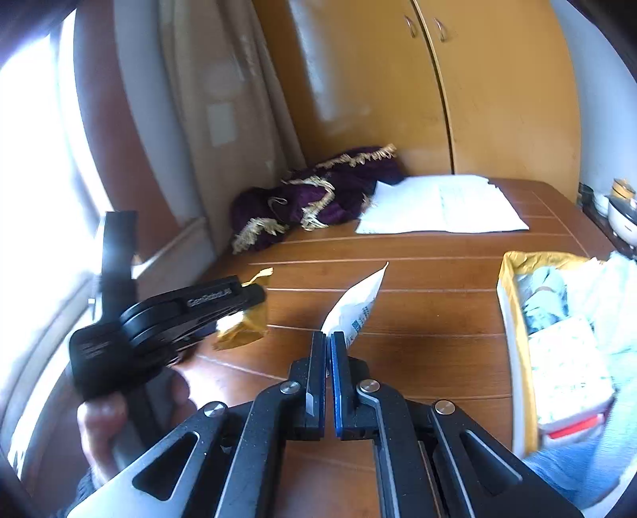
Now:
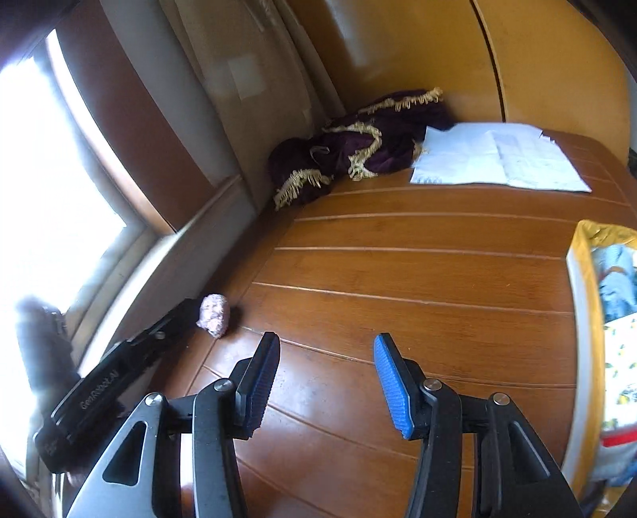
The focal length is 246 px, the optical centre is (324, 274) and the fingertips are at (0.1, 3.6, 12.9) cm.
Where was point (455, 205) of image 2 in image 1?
[396, 251]
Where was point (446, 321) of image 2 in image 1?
[385, 349]
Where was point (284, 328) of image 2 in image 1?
[235, 357]
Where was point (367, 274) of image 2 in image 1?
[312, 312]
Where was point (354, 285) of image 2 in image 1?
[300, 321]
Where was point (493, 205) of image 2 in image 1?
[431, 249]
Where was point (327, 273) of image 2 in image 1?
[276, 310]
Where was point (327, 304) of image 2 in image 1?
[275, 336]
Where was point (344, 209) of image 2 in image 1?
[295, 256]
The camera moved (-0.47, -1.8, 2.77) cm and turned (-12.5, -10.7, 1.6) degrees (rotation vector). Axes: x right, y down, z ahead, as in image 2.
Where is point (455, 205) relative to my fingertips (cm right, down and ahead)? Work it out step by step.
In image 1: (396, 251)
Lens distortion: too large to triangulate
Estimated depth ≈ 25.6 cm
Right of the camera ≈ 15.7 cm
Down from the camera ≈ -8.3 cm
From the fingertips = (right, down, depth) - fingertips = (15.7, -8.3, 25.6) - (0.1, 3.6, 12.9) = (15.6, -11.9, 12.7) cm
Between the fingers? no
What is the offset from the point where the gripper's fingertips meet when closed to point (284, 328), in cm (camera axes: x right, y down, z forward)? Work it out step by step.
In image 1: (235, 357)
Lens distortion: too large to triangulate
Estimated depth ≈ 23.7 cm
Right of the camera ≈ -4.0 cm
Down from the camera ≈ 5.3 cm
From the fingertips = (right, down, depth) - fingertips = (-4.0, 5.3, 23.7) - (0.1, 3.6, 12.9) = (-4.1, 1.7, 10.8) cm
Between the fingers? no
